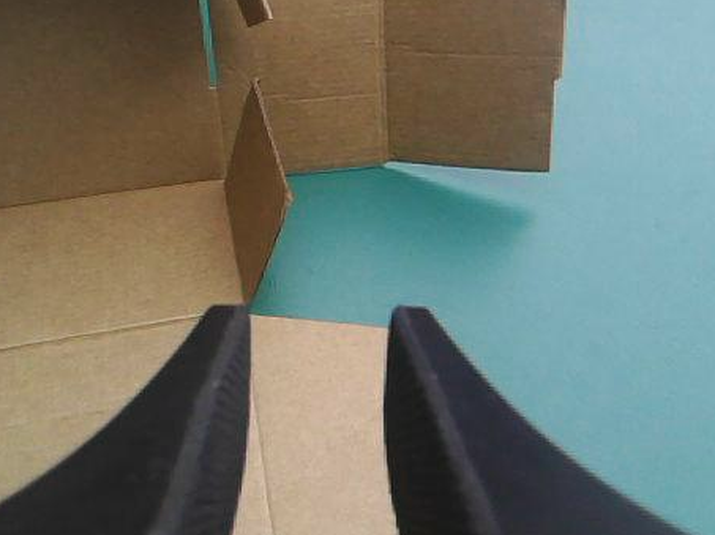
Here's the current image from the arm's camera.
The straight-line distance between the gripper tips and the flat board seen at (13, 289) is fourteen inches.
